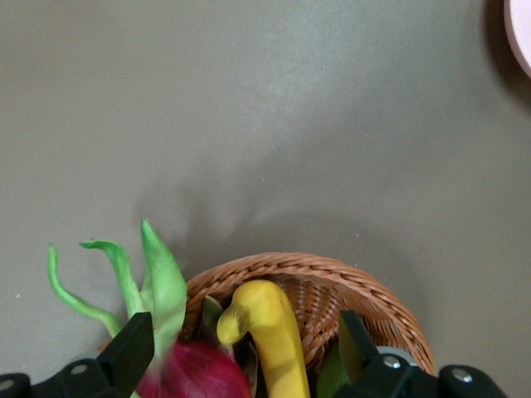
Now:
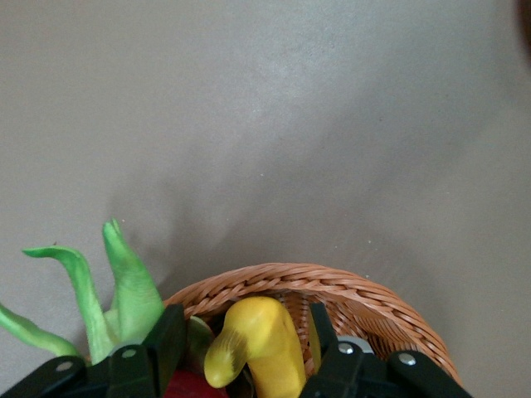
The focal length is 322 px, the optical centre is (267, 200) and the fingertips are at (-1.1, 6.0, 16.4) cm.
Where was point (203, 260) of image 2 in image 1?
[214, 252]
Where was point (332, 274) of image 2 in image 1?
[320, 261]
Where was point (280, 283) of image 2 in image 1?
[277, 269]
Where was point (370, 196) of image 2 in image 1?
[357, 196]
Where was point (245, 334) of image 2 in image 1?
[248, 307]
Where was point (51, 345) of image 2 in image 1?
[99, 315]
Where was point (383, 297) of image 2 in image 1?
[364, 280]
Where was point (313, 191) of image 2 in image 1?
[307, 193]
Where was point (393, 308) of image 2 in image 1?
[371, 289]
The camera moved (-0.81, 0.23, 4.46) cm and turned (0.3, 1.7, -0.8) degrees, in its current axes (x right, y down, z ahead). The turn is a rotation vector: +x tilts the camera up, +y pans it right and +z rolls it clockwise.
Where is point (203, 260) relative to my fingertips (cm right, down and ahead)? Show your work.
Match in image 1: (214, 252)
Lens distortion: small
Corrected for the turn = (214, 252) rotated by (-0.3, -1.7, 0.8) degrees = (203, 253)
Parallax in y = 253 − 260 = -7 px, too small to triangulate
Depth ≈ 25.2 cm
Right of the camera = (x − centre x) × depth ÷ focal length = (203 − 267) × 25.2 ÷ 322 = -5.0 cm
Down from the camera = (y − centre y) × depth ÷ focal length = (260 − 200) × 25.2 ÷ 322 = 4.7 cm
Offset = (right, down, depth) − fingertips = (-5.0, 4.7, 25.2) − (-1.1, 6.0, 16.4) = (-3.9, -1.3, 8.8) cm
Would closing now pinch that exact spot? no
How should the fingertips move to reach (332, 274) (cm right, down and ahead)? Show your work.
Match in image 1: (320, 261)
Lens distortion: small
Corrected for the turn = (320, 261) rotated by (-0.3, -1.7, 0.8) degrees = (309, 263)
Parallax in x = 309 − 332 = -23 px
Pixels from centre = 309 − 267 = 42 px
Depth = (focal length × move right − pixels from centre × move ahead) ÷ parallax = (322 × (-0.81) − 42 × 4.46) ÷ (-23) = (-260.82 − 187.32) ÷ (-23) = -448.14 ÷ (-23) = 19.5 cm
Right of the camera = (x − centre x) × depth ÷ focal length = (332 − 267) × 19.5 ÷ 322 = 3.9 cm
Down from the camera = (y − centre y) × depth ÷ focal length = (274 − 200) × 19.5 ÷ 322 = 4.5 cm
Offset = (right, down, depth) − fingertips = (3.9, 4.5, 19.5) − (-1.1, 6.0, 16.4) = (5.0, -1.5, 3.1) cm
Would closing now pinch that exact spot? no
